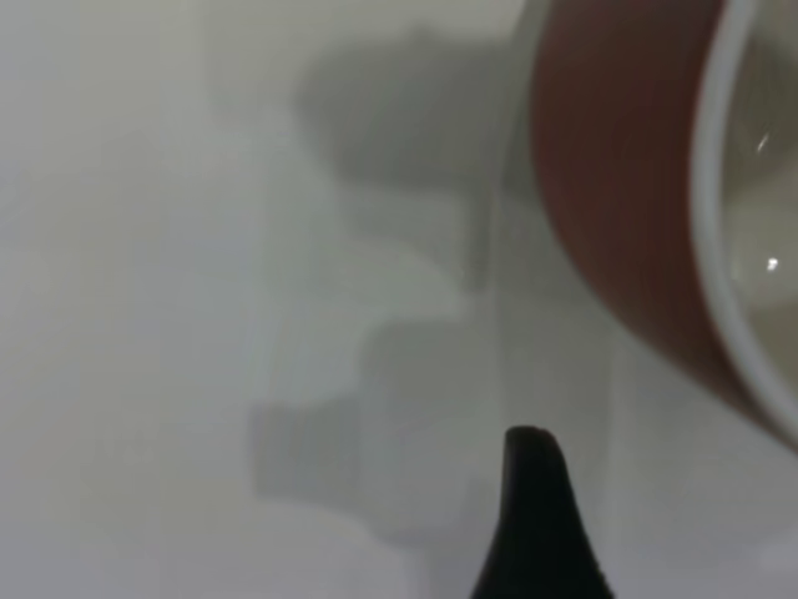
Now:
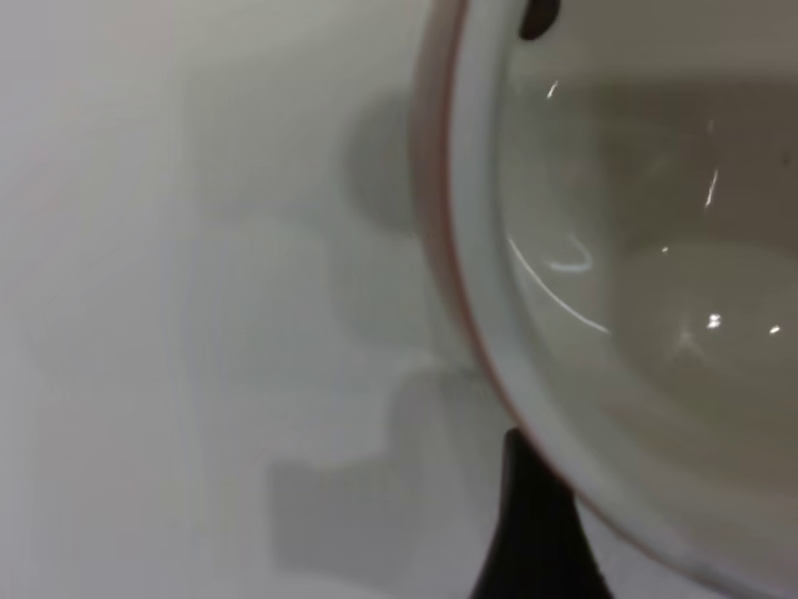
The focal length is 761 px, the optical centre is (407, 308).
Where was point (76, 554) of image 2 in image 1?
out of view
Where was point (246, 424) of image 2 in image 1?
out of view
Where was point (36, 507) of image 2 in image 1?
out of view
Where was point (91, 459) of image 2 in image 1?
out of view
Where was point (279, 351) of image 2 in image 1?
out of view
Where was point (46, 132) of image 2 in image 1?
out of view
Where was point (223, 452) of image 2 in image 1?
out of view
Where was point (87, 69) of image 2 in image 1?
out of view
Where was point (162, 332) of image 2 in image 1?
out of view
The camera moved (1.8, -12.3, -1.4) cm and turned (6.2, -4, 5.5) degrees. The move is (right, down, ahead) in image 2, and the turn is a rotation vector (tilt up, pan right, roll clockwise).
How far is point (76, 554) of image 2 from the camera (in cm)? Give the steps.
In image 1: out of view, so can't triangulate
Depth by eye ≈ 19.7 cm
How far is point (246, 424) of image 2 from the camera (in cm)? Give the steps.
In image 1: out of view, so can't triangulate
Depth by eye ≈ 18.1 cm
